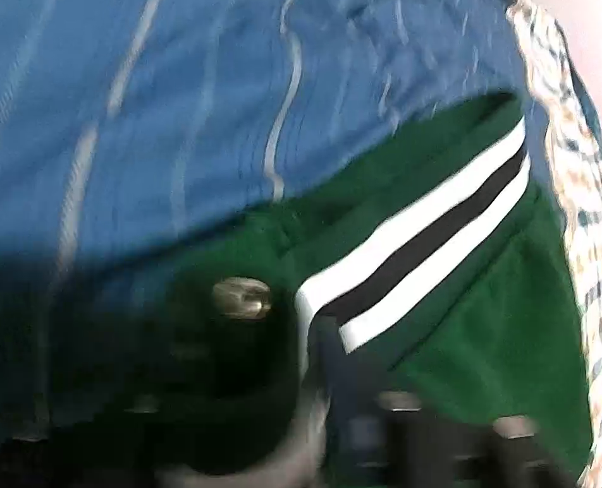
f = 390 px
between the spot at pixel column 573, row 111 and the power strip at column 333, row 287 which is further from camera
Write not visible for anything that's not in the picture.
not visible
